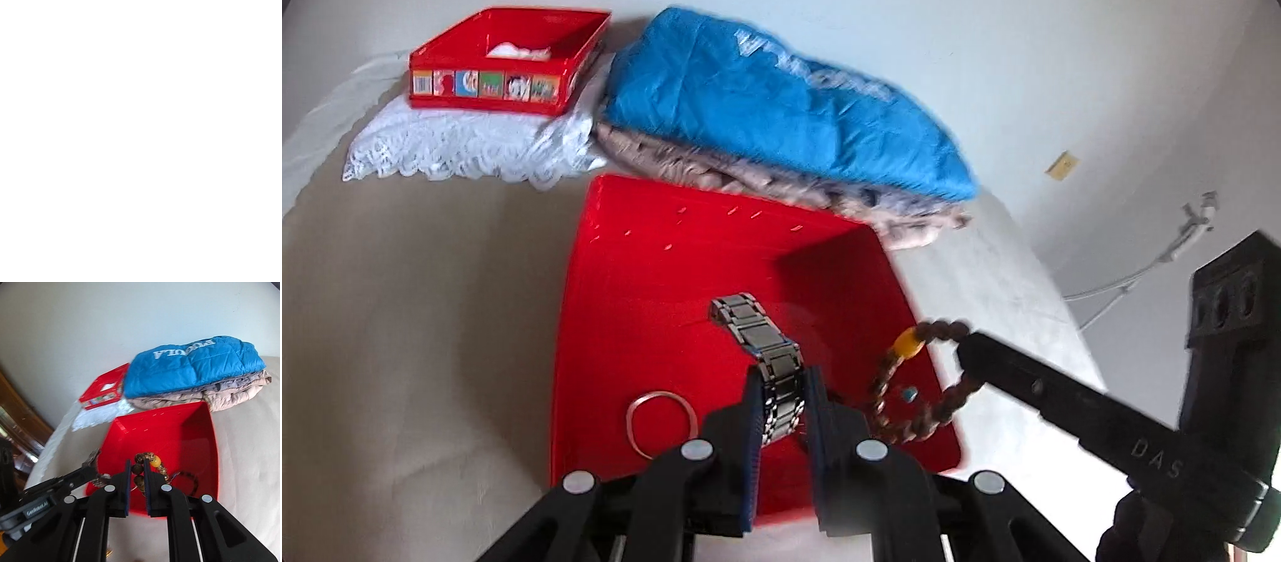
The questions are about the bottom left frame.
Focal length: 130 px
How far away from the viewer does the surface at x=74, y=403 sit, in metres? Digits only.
0.894

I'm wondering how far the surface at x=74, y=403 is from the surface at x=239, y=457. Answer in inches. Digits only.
39.1

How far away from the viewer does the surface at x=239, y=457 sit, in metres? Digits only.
0.207

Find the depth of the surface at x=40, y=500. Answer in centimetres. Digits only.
7.4

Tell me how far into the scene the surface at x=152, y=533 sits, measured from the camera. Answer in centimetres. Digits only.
18.1

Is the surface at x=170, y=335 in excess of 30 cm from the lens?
yes

